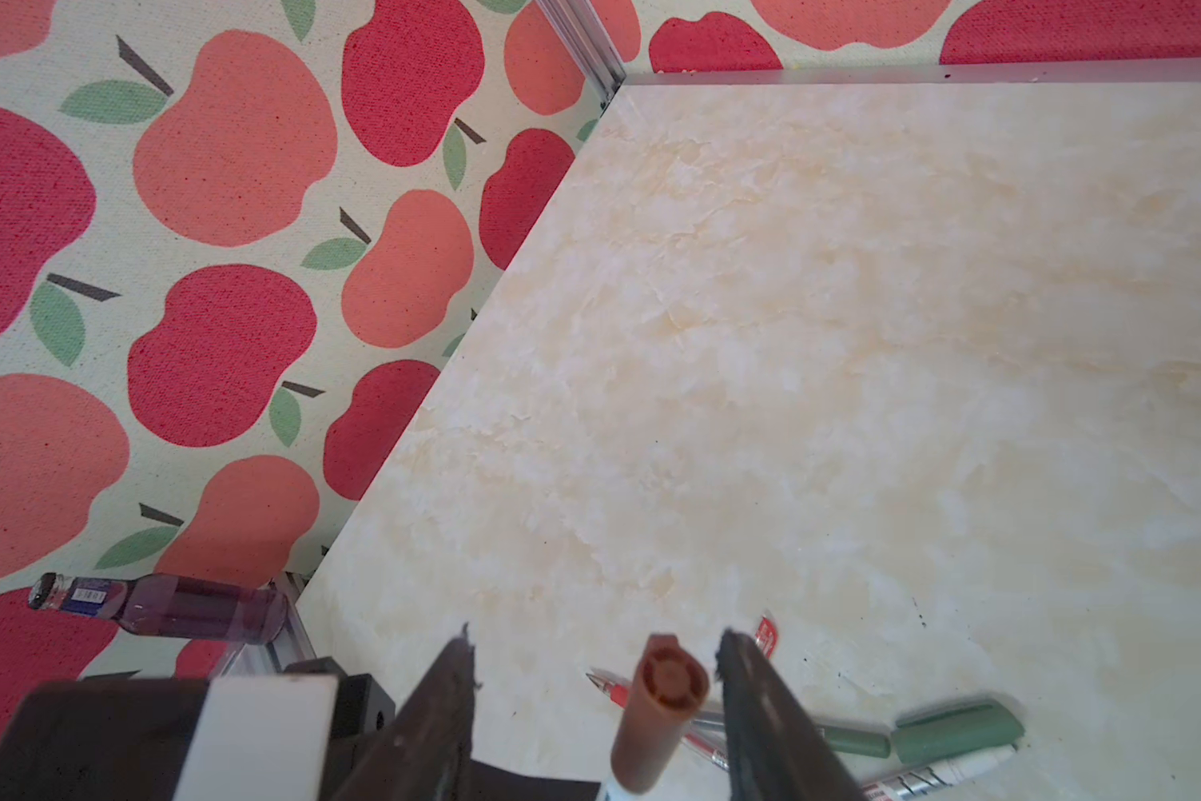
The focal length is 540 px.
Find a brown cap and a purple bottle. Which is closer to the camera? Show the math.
Brown cap: at (670, 688), depth ~ 9.0 cm
Purple bottle: at (164, 605), depth ~ 52.9 cm
Comparison: 9.0 < 52.9
Closer: brown cap
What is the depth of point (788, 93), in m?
0.525
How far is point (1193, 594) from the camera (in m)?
0.248
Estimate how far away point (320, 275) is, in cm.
57.8
